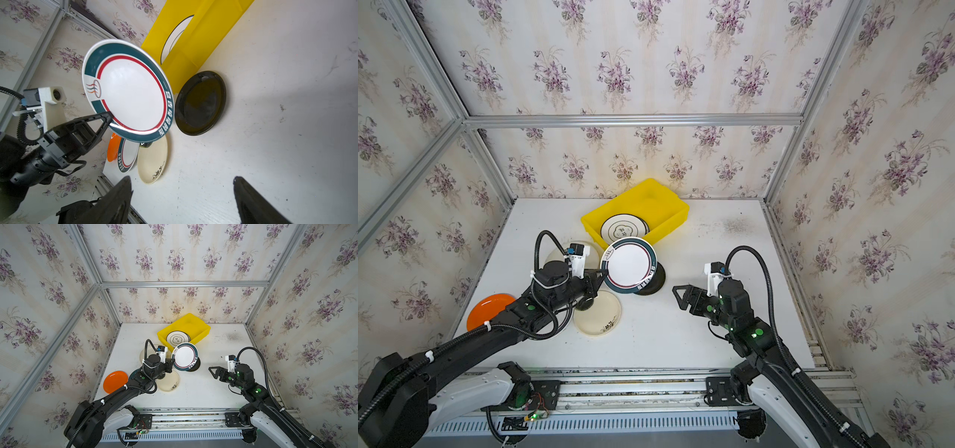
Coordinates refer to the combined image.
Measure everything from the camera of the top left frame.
- Report the horizontal and vertical correction that brings the gripper in line with the green-rimmed plate at <127, 90>. Use inches. Return JSON. Use signs: + is right and down.
- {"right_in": -3.7, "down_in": -0.6}
- How deep is the green-rimmed plate at <127, 90> relative to the fingertips, in the gripper's pointing direction? Use inches. Return JSON.
- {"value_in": 6.3}
